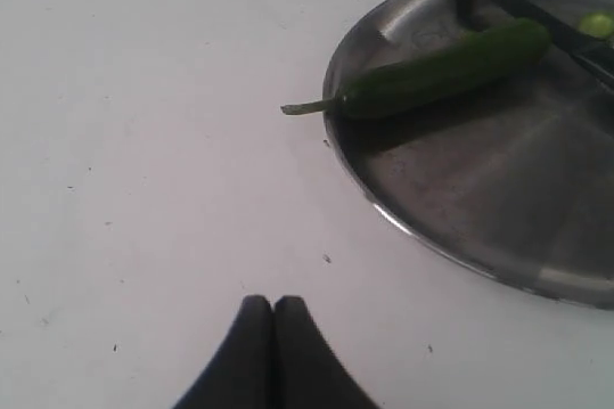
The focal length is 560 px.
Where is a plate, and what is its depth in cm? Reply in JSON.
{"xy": [507, 176], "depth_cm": 27.0}
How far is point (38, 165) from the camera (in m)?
0.302
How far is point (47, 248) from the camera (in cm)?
26.4
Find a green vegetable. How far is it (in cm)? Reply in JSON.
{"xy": [486, 56], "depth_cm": 29.8}
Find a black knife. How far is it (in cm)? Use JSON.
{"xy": [588, 50], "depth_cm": 31.5}
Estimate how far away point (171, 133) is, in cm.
30.9
